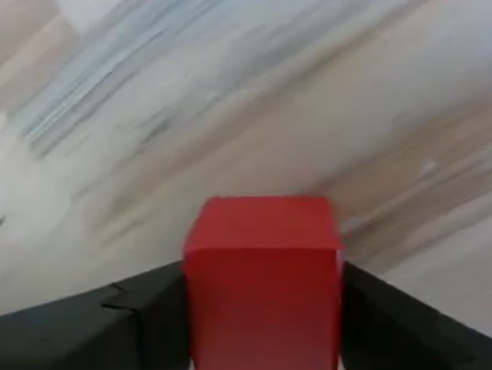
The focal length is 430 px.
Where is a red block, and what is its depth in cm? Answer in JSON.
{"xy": [263, 246], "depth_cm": 8.1}
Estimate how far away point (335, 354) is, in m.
0.09
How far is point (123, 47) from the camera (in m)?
0.10
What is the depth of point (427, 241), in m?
0.10
